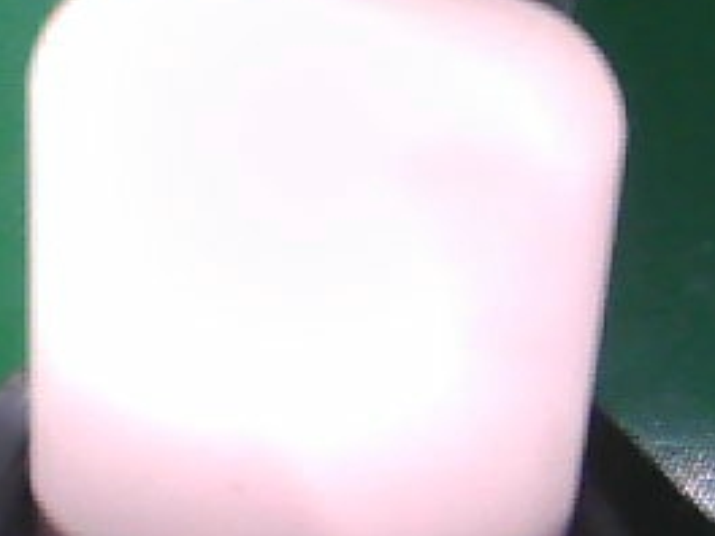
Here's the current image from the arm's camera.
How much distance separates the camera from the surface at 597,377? around 21.4 cm
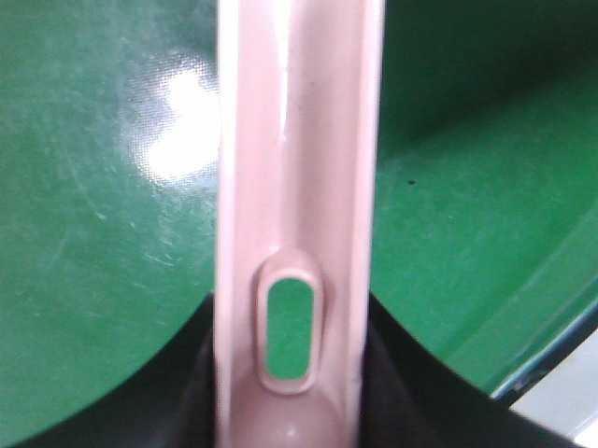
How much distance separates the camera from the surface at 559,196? around 18.7 cm
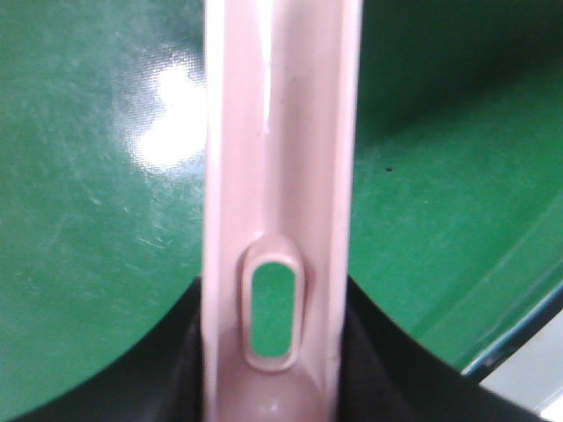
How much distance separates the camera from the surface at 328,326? around 9.5 cm
